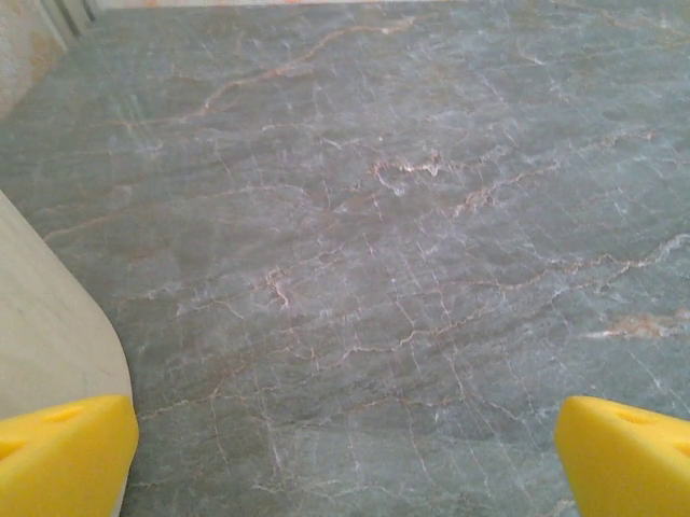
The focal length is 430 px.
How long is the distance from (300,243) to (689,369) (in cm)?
16.8

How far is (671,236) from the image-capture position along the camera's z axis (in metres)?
0.198

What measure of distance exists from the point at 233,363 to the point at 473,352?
9.8 centimetres

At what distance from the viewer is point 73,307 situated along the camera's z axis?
151 millimetres

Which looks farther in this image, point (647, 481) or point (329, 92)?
point (329, 92)

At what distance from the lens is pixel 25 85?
336 mm

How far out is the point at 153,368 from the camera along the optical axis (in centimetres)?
17.6

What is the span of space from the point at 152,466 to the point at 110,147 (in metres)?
0.203

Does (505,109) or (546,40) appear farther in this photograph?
(546,40)

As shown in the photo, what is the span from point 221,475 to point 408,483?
0.066 m

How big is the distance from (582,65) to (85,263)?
33.3 centimetres

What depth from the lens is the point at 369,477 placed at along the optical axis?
14.6 cm

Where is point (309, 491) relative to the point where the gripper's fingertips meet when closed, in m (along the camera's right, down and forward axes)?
(-0.011, 0.045, 0.051)

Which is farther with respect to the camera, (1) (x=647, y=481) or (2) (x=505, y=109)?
(2) (x=505, y=109)

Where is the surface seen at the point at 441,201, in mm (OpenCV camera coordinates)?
(53, -30, 220)

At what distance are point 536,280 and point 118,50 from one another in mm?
364

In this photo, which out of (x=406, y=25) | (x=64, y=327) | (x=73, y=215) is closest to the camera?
(x=64, y=327)

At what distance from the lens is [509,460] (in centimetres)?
14.6

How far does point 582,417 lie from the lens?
8.5cm

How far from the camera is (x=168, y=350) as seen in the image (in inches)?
7.10

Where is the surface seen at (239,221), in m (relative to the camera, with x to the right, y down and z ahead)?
(-0.052, -0.020, 0.222)

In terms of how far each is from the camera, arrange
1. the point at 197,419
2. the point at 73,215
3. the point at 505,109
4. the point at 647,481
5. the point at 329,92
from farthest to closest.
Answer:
the point at 329,92, the point at 505,109, the point at 73,215, the point at 197,419, the point at 647,481

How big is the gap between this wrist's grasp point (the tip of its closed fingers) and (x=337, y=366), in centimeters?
7.8

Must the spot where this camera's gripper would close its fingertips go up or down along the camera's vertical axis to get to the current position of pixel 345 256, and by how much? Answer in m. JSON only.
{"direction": "up", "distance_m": 0.036}

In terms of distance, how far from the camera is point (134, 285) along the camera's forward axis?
0.662ft

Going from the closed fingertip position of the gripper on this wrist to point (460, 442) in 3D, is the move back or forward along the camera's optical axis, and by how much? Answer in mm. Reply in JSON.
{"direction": "forward", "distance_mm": 57}

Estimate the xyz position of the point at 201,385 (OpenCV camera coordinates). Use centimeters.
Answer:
(-5.6, 5.1, 17.0)
